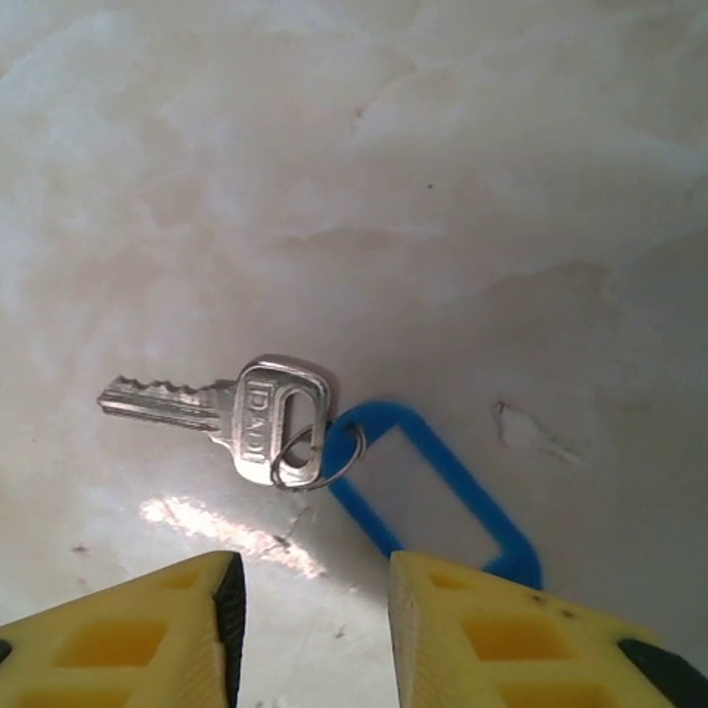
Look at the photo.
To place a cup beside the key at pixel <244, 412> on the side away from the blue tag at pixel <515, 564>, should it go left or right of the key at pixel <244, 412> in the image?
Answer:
Left.
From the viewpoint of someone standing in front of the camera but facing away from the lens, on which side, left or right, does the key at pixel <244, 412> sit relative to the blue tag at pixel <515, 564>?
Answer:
Left.
